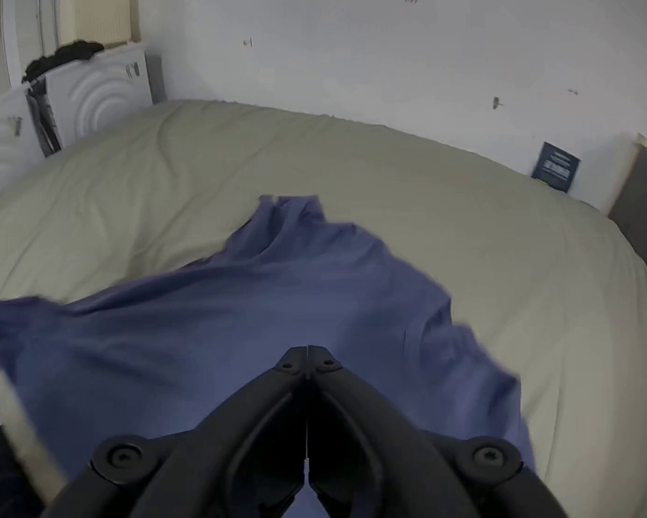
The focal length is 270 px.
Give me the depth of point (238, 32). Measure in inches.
approx. 31.3 inches
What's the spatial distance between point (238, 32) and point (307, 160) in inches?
approx. 32.6 inches
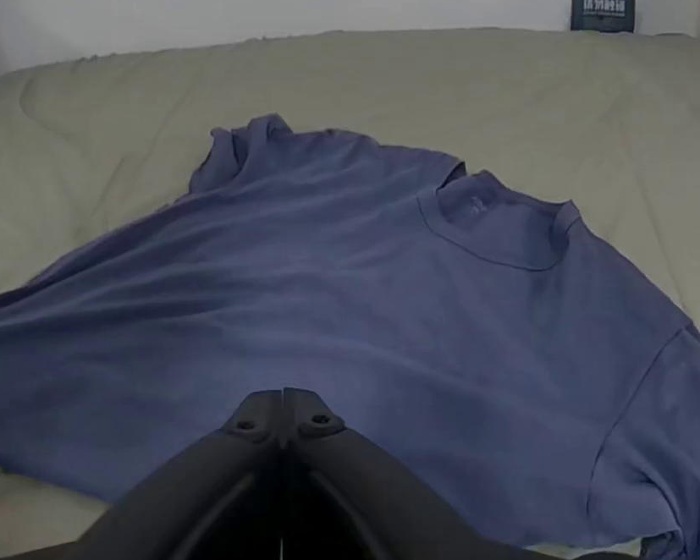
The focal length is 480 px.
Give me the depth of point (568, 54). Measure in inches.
approx. 30.6 inches
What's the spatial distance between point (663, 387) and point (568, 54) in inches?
approx. 28.2 inches
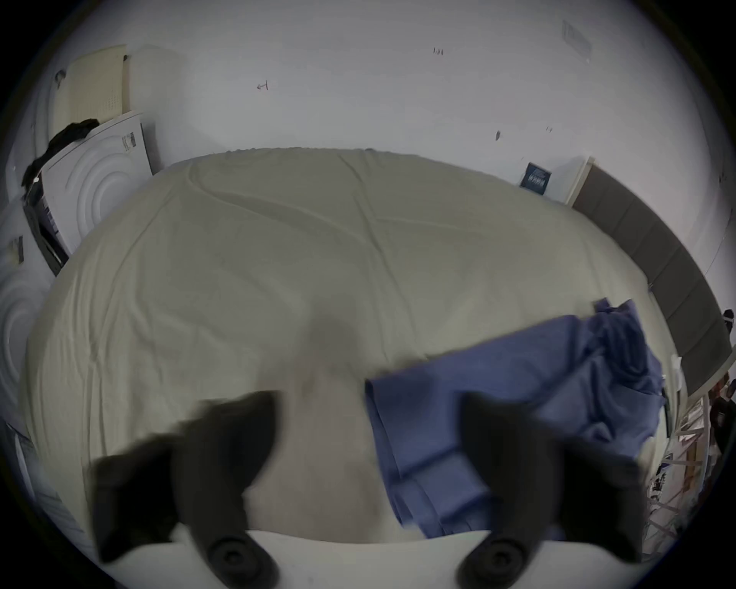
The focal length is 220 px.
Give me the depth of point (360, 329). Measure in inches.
approx. 7.5 inches
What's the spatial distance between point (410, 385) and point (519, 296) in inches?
approx. 8.2 inches
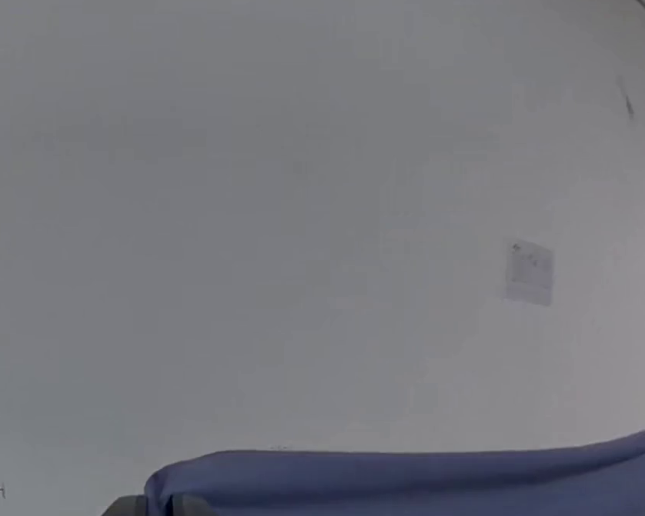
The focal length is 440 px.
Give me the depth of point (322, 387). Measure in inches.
approx. 38.3 inches
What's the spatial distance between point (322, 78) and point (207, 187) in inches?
approx. 16.2 inches
